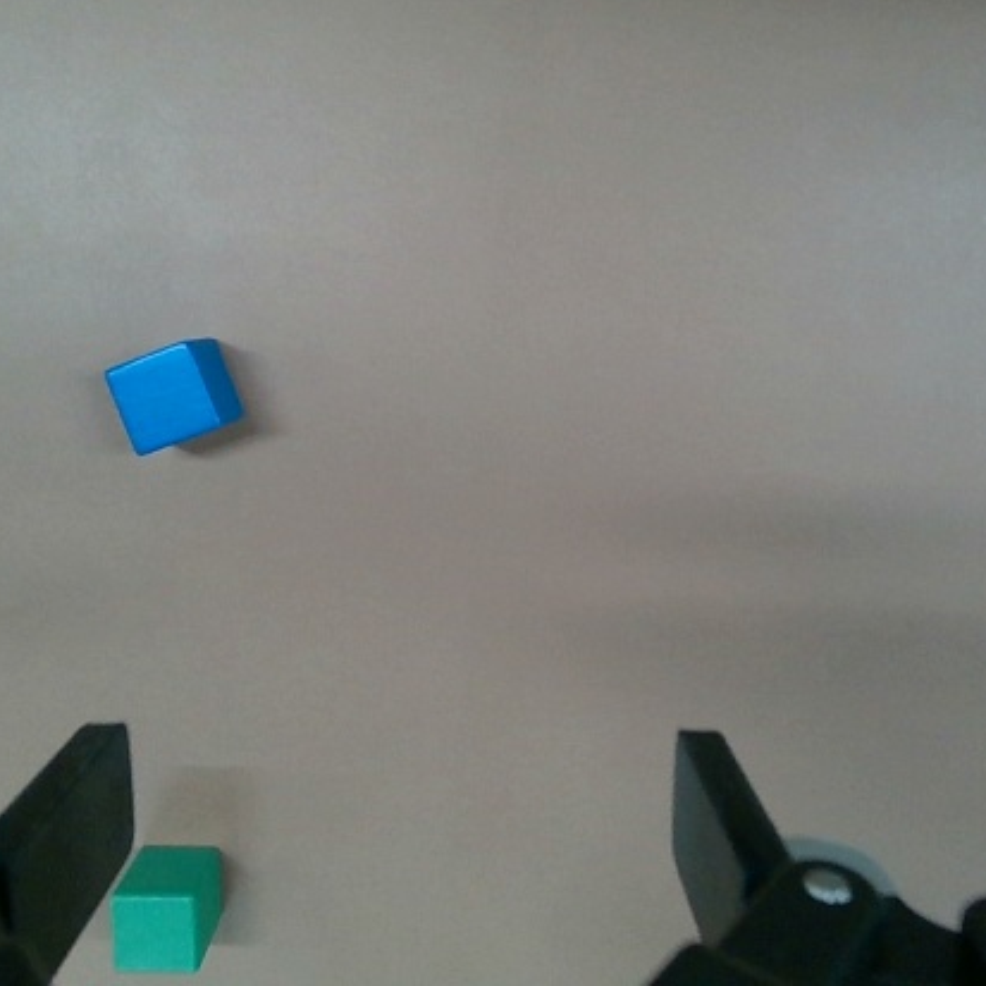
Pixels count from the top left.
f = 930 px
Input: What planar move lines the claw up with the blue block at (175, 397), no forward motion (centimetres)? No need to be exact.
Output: left by 14 centimetres, then up by 3 centimetres
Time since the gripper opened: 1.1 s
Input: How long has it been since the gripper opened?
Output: It has been 1.1 s since the gripper opened.
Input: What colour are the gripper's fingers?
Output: The gripper's fingers are black.
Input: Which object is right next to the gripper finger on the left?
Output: The green block
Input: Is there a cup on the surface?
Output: No, there's no cup.
